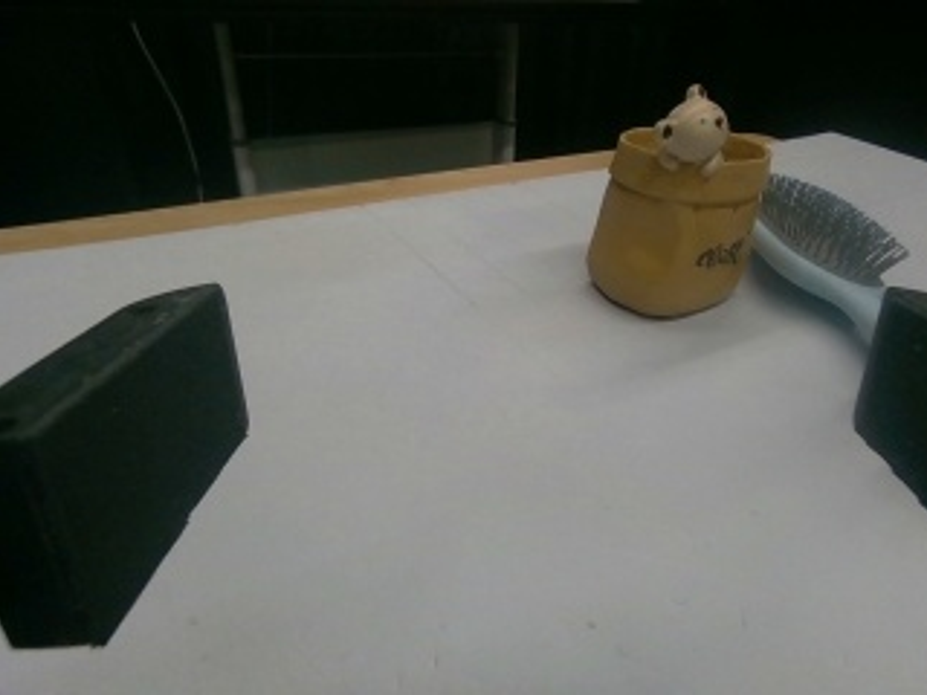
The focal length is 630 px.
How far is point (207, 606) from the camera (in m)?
0.168
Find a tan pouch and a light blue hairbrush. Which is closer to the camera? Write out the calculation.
Tan pouch: at (673, 230), depth ~ 28.9 cm
Light blue hairbrush: at (832, 230), depth ~ 34.0 cm
Comparison: 28.9 < 34.0
Closer: tan pouch
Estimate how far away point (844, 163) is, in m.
0.576
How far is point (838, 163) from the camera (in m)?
0.575
